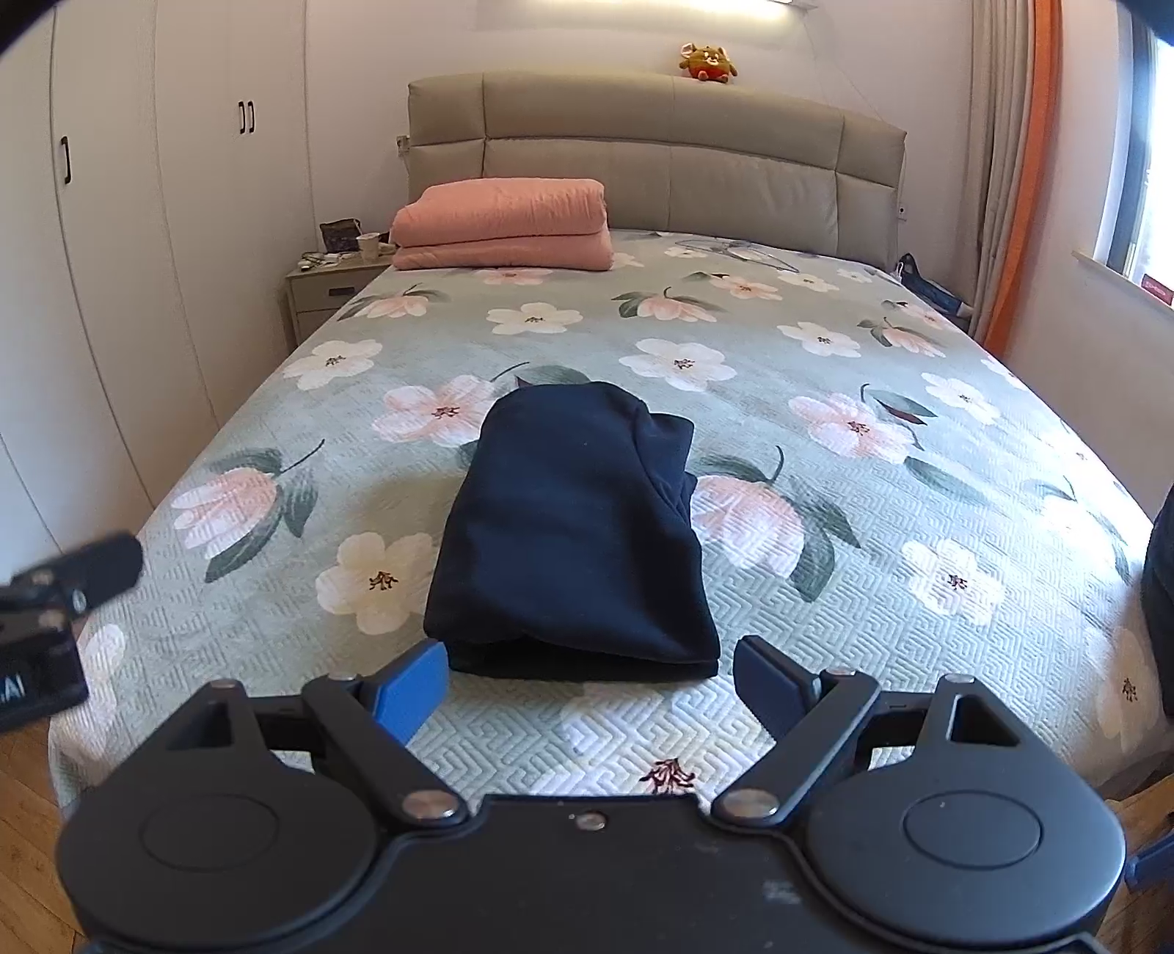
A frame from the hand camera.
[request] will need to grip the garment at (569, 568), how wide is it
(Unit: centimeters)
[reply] 20.9
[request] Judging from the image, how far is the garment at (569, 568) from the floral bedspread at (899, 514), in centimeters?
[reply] 44.5
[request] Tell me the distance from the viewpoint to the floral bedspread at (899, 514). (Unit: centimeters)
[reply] 61.2
